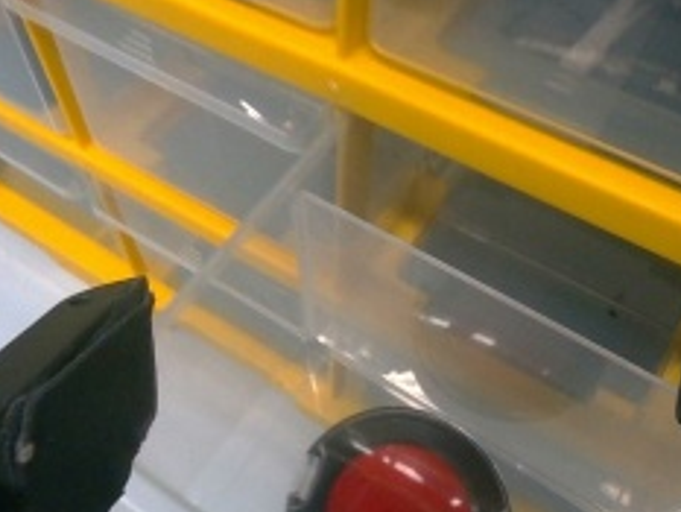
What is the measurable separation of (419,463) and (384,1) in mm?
118

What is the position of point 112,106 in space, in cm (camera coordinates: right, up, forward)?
(-8.0, 5.2, 22.6)

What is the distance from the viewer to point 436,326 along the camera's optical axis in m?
0.156

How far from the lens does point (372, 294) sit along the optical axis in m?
0.161

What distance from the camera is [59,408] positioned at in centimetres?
6.8

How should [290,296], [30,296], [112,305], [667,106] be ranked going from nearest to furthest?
[112,305], [667,106], [290,296], [30,296]

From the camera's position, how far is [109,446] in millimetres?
78

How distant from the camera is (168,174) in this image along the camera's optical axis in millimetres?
240

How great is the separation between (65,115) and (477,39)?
176 millimetres

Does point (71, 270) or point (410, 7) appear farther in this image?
point (71, 270)

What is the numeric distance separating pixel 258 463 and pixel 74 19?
0.684 feet

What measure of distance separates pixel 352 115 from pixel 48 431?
10.7cm

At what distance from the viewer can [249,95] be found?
165 mm

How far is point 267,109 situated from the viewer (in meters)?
0.164

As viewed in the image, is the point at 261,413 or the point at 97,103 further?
the point at 261,413

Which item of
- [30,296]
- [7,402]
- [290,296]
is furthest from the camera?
[30,296]

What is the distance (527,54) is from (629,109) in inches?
0.87

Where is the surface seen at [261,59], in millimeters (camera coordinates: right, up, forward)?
(-19, 47, 155)

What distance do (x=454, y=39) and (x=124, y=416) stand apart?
95mm

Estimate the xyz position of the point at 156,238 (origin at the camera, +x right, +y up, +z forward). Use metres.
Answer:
(-0.076, 0.007, 0.265)

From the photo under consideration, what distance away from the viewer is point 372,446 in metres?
0.177

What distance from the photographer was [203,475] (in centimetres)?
29.9

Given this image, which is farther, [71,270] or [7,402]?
[71,270]
